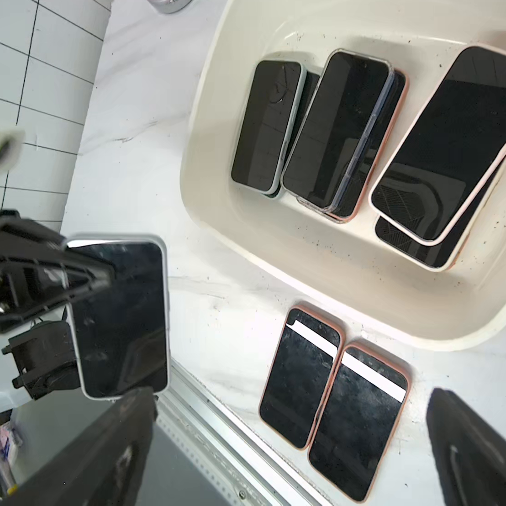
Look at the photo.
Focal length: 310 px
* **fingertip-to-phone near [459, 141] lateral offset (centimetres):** right by 13.8
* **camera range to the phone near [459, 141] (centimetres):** 25.5
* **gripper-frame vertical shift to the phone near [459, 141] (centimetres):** up by 3.7
